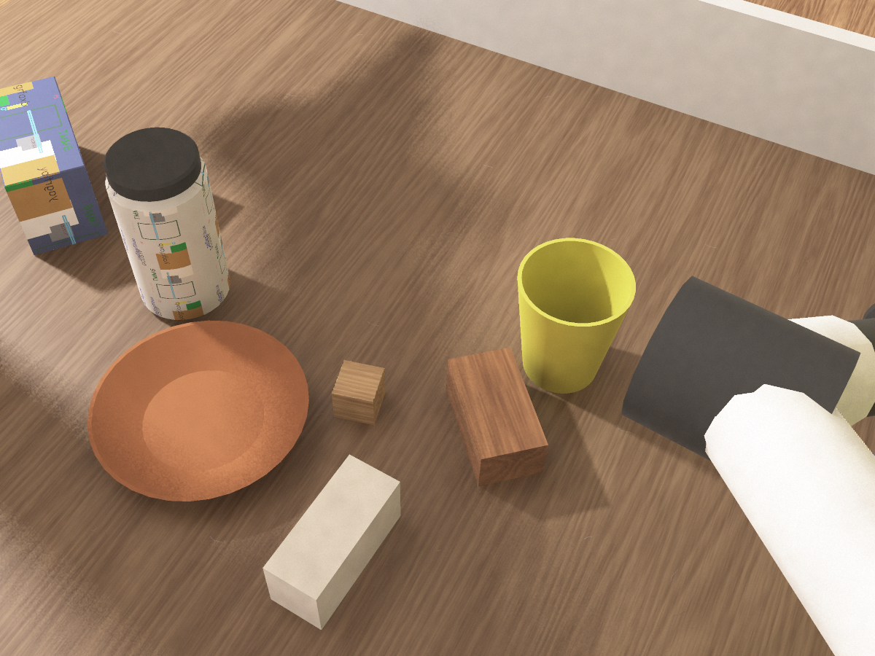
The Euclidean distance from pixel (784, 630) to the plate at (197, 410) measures 443 millimetres.
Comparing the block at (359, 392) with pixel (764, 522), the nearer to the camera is pixel (764, 522).
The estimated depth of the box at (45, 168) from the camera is 793 millimetres.
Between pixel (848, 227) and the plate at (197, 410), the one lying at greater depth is pixel (848, 227).
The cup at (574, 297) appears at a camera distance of 768 millimetres.
